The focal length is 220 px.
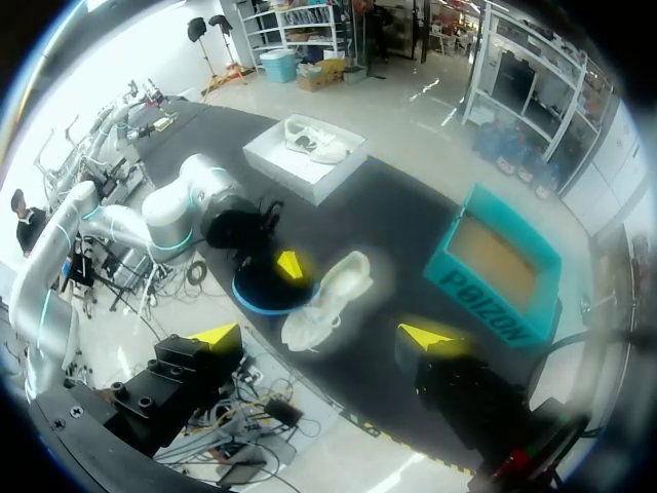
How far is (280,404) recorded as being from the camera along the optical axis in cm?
95.5

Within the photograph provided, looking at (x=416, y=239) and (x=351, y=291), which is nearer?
(x=351, y=291)

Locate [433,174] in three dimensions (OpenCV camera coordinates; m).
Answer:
(1.019, -0.681, 1.700)

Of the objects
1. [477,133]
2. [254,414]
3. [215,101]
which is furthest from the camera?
[215,101]

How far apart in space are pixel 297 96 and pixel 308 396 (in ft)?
11.239

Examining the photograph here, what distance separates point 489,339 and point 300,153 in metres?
0.928

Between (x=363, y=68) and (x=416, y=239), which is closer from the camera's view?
(x=416, y=239)

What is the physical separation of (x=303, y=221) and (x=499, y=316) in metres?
0.632

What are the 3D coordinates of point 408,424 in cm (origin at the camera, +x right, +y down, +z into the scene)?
(22.1, 44.9, 38.4)

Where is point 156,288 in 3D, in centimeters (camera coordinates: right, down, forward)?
(-145.2, 34.4, 148.3)

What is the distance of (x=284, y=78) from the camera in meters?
2.790

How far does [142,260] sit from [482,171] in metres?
3.362

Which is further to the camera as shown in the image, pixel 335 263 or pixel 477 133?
pixel 477 133

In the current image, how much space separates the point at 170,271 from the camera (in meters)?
1.532

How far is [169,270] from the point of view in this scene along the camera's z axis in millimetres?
1532

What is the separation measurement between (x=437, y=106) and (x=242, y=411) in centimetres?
376.5

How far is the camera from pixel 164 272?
1.516 metres

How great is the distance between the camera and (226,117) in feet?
3.559

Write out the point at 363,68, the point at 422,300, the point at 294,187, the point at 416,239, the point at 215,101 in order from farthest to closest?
the point at 215,101 → the point at 363,68 → the point at 294,187 → the point at 416,239 → the point at 422,300

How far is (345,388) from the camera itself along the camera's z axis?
0.453 m

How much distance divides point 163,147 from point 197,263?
94.5 cm

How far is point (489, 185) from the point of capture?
62.32 inches

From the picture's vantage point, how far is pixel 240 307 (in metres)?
0.573
